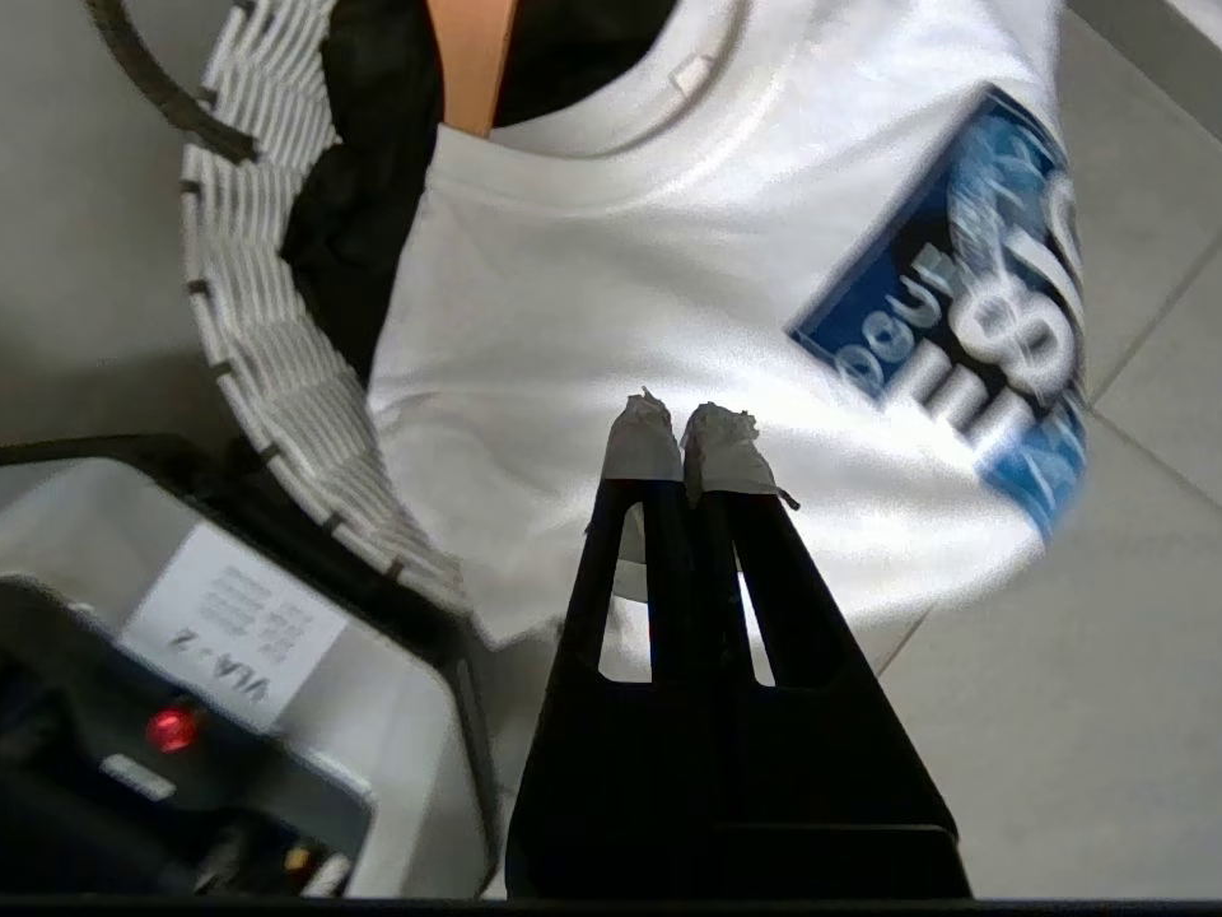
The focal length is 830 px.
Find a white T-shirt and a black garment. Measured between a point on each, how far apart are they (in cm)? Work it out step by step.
White T-shirt: at (778, 252), depth: about 33.2 cm
Black garment: at (581, 42), depth: about 36.0 cm
Difference in the image plane: about 12.7 cm
Depth difference = 36.0 - 33.2 = 2.8 cm
Distance = sqrt(difference in the image plane^2 + depth difference^2) = sqrt(12.7^2 + 2.8^2) = 13.0 cm
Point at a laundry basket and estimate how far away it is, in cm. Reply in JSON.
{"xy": [285, 377], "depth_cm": 41.0}
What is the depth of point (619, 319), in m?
0.34
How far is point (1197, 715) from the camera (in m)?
0.78
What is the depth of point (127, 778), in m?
0.50
